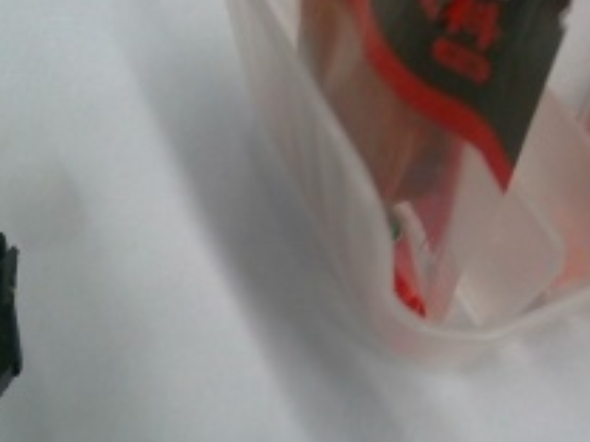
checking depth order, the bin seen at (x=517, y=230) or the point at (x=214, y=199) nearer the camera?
bin seen at (x=517, y=230)

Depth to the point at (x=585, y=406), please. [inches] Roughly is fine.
7

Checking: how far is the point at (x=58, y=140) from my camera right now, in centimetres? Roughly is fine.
23

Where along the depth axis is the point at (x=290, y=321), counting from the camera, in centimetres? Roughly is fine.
20

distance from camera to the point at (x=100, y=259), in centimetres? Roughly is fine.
21

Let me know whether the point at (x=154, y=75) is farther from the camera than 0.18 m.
yes

